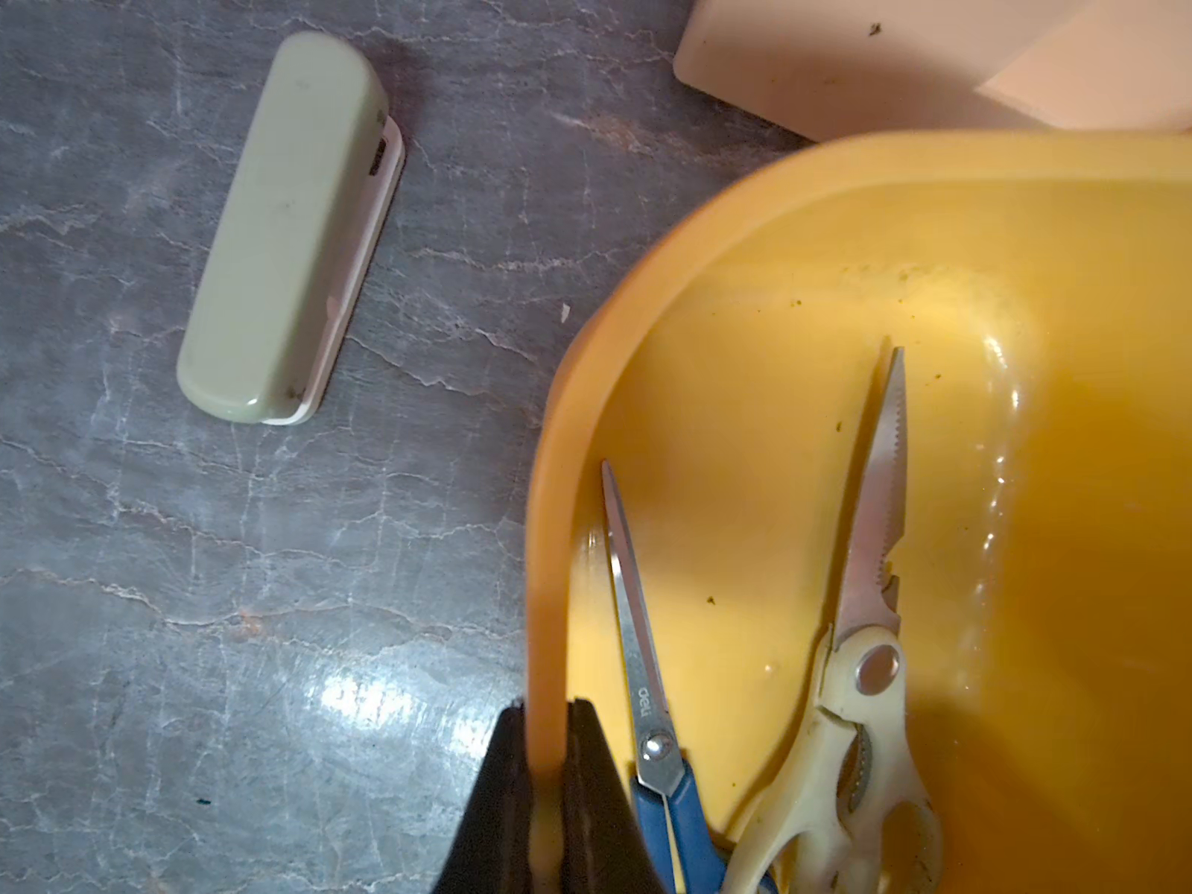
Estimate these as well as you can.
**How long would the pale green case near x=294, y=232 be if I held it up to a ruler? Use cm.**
10.2cm

